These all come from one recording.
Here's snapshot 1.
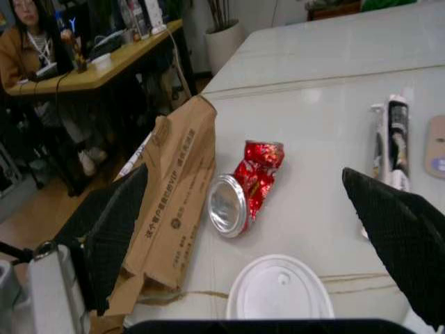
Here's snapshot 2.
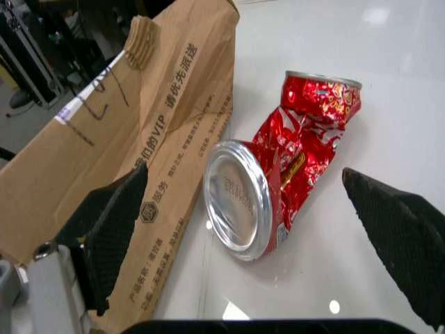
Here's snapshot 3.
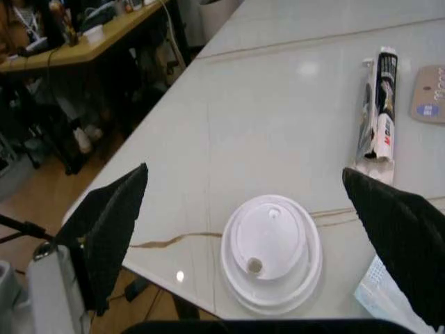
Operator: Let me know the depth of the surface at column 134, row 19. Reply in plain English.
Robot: That's 50.4 inches.
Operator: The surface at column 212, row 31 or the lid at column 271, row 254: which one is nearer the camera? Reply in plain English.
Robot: The lid at column 271, row 254, I think.
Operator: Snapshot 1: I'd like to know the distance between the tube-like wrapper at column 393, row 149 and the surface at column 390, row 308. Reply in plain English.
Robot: I get 5.4 inches.
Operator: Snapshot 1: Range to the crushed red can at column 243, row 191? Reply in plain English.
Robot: Approximately 9.7 inches.
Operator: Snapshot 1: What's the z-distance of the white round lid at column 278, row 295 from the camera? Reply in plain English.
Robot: 7.6 inches, roughly.
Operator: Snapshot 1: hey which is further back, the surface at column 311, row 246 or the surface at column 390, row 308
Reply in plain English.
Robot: It's the surface at column 311, row 246.
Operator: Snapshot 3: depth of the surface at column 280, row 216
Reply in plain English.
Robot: About 8.3 inches.
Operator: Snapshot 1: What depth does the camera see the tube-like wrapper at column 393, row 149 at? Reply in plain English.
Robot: It's roughly 10.1 inches from the lens.
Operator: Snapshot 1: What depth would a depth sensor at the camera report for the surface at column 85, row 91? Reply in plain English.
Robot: About 46.0 inches.
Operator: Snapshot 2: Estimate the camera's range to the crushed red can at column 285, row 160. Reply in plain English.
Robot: Approximately 6.1 inches.
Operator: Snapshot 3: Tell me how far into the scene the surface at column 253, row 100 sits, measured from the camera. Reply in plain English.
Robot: 15.2 inches or so.
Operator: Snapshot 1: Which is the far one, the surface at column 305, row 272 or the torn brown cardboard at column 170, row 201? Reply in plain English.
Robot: My answer is the torn brown cardboard at column 170, row 201.
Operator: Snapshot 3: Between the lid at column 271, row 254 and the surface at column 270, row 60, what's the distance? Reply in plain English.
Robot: They're about 13.7 inches apart.
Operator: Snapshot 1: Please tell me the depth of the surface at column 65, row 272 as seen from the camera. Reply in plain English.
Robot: It's 2.5 inches away.
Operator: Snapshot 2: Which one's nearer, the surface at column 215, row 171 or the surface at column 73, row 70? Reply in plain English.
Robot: The surface at column 215, row 171 is in front.
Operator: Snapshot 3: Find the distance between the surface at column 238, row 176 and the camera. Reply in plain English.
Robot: About 11.3 inches from the camera.
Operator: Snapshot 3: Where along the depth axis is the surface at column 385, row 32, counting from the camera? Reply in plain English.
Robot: Looks like 16.1 inches.
